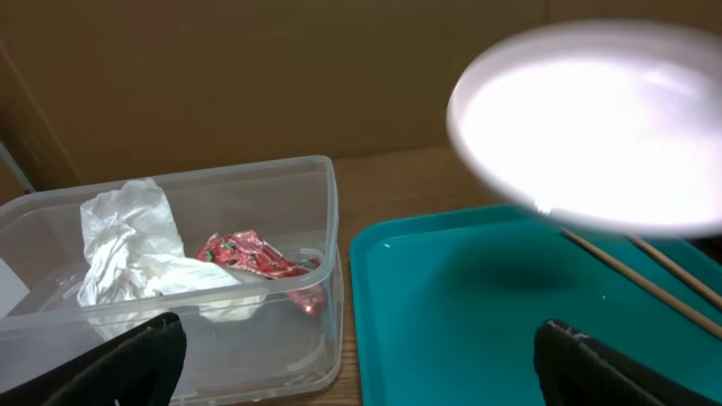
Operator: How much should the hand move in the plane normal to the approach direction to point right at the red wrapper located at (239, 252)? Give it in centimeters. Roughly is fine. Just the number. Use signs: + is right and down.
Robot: -12, 12
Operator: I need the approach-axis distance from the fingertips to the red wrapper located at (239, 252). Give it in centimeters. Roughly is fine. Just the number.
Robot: 22
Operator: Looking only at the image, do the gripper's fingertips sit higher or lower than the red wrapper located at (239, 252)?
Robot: lower
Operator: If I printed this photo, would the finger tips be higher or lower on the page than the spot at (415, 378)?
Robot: higher
